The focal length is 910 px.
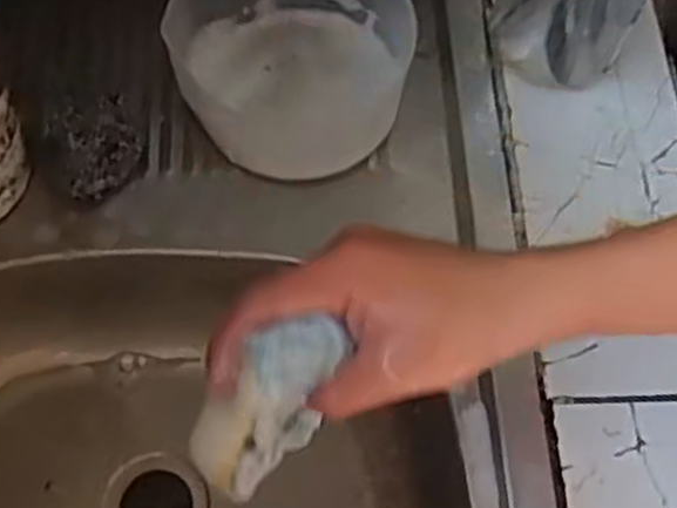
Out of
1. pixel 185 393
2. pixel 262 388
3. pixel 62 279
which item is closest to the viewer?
pixel 262 388

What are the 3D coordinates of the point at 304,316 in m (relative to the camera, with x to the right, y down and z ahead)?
(-0.014, 0.025, 0.361)

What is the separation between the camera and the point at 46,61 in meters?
0.644

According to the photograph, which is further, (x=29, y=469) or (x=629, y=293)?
(x=29, y=469)

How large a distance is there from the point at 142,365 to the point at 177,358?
0.025 metres

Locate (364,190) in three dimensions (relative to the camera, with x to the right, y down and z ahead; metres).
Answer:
(0.017, -0.041, 0.593)

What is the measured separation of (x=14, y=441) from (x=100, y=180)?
0.632 feet

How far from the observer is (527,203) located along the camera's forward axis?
1.891 feet

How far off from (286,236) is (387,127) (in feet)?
0.329

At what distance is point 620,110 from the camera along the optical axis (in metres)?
0.610

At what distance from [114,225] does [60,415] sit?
0.152 metres

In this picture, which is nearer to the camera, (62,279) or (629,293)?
(629,293)

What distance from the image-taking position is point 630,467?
0.513 metres

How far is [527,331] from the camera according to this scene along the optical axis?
370 millimetres

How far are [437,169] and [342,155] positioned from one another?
64mm

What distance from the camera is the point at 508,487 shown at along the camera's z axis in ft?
1.650

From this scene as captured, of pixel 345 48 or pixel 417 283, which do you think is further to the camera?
pixel 345 48

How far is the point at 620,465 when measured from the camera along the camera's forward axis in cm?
51.3

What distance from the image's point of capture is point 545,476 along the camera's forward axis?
50.5 centimetres

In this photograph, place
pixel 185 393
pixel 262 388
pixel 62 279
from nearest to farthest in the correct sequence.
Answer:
pixel 262 388 → pixel 62 279 → pixel 185 393

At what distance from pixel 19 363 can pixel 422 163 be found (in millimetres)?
306

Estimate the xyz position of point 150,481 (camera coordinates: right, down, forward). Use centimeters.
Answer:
(-12.6, 15.3, 60.9)

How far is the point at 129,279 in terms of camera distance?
57.8 centimetres
